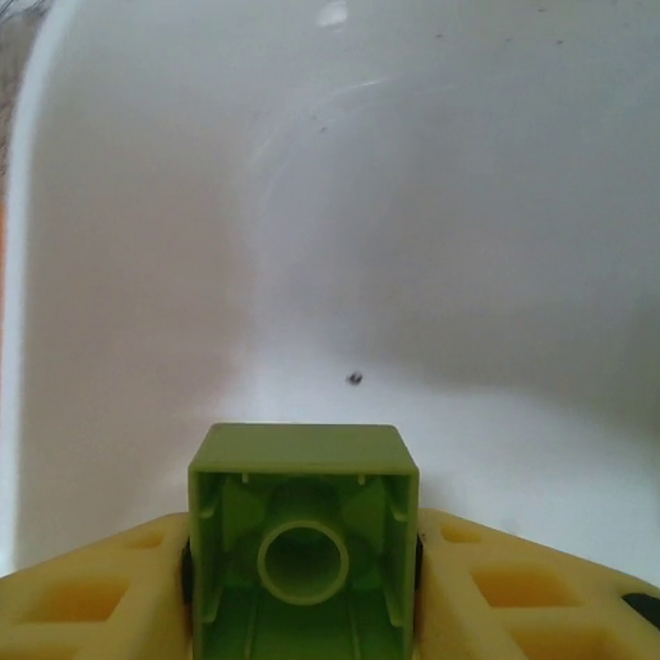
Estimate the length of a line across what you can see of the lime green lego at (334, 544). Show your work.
Real size ~ 3.2 cm
Endpoints: (190, 544), (416, 544)
Apparent size = 416 - 190 = 226 px
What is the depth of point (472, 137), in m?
0.123
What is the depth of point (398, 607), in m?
0.081
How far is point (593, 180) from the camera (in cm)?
11.4
